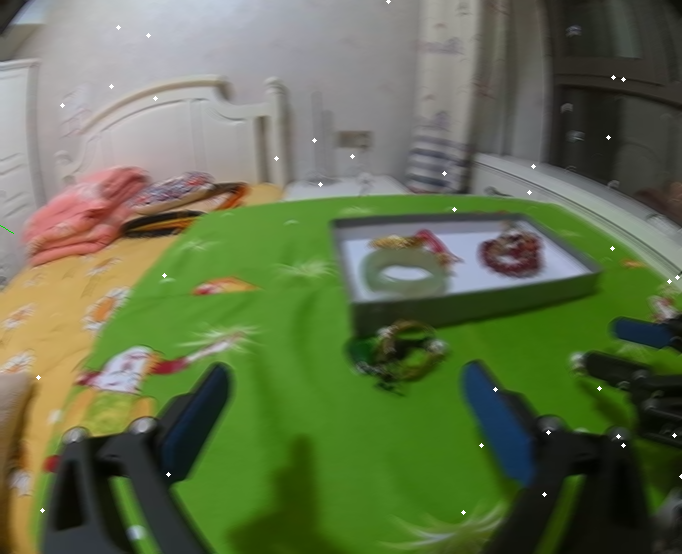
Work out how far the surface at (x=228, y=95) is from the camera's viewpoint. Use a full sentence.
The camera sees the surface at (x=228, y=95) at a depth of 115cm.
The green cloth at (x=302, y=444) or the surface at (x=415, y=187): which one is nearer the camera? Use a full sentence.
Looking at the green cloth at (x=302, y=444) and the surface at (x=415, y=187), what sits nearer the lens is the green cloth at (x=302, y=444).
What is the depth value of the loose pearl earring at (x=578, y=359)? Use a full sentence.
The loose pearl earring at (x=578, y=359) sits 16cm from the camera.
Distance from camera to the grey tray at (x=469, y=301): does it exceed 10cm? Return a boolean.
True
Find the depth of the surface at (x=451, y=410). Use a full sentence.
The photo places the surface at (x=451, y=410) at a depth of 15cm.
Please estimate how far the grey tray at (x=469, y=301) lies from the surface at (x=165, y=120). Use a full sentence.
The direct distance between the grey tray at (x=469, y=301) and the surface at (x=165, y=120) works out to 162cm.
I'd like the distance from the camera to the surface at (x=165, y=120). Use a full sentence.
In this image, the depth of the surface at (x=165, y=120) is roughly 112cm.
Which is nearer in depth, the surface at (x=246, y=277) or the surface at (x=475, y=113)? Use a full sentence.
Looking at the surface at (x=246, y=277) and the surface at (x=475, y=113), the camera sits closer to the surface at (x=246, y=277).
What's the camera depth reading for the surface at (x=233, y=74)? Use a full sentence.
The range from the camera to the surface at (x=233, y=74) is 110cm.
